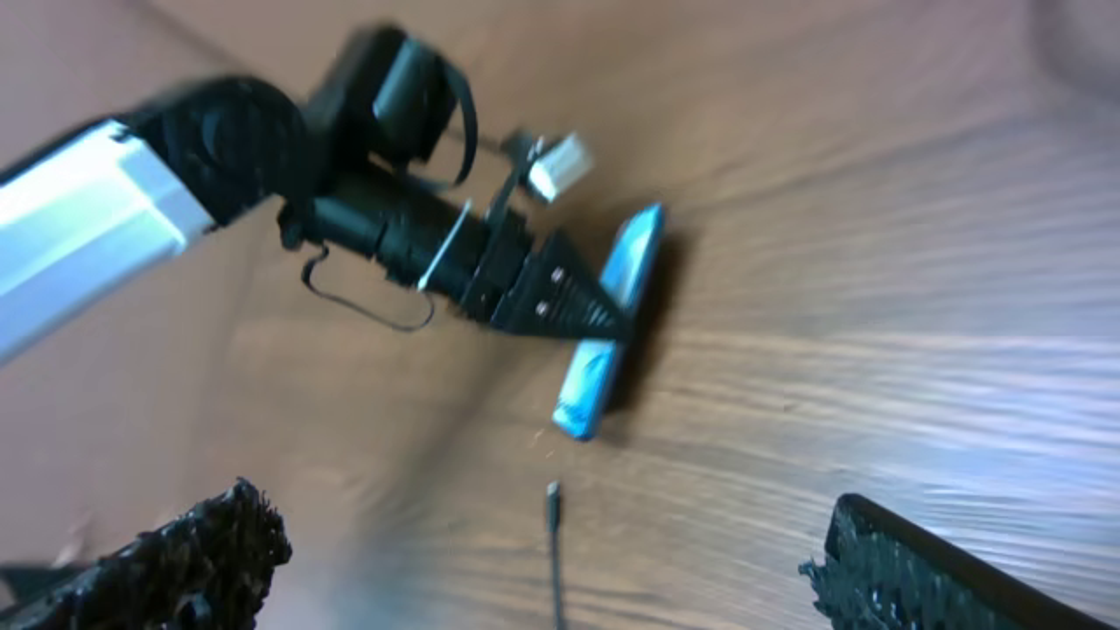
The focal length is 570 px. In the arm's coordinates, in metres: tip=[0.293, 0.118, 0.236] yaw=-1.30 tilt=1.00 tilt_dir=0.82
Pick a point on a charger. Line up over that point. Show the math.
Charger: at (555, 524)
Going straight down, the gripper lands at: (874, 530)
Error right in the image: about -0.202 m
Error up in the image: about 0.004 m
Image right, in the arm's axes = (cos(yaw), sin(yaw)) = (cos(-1.30), sin(-1.30)) = (0.267, -0.964)
Image up, in the arm's axes = (-sin(yaw), cos(yaw)) = (0.964, 0.267)
Move = error right * image right + error up * image up = -0.202 * (0.267, -0.964) + 0.004 * (0.964, 0.267) = (-0.050, 0.196) m
Goal = tip + move = (0.293, 0.118) + (-0.050, 0.196) = (0.243, 0.314) m
Distance to move = sqrt((-0.050)^2 + 0.196^2) = 0.202 m
Lined up to begin with (within 0.02 m)? 0.202 >= 0.02, so no
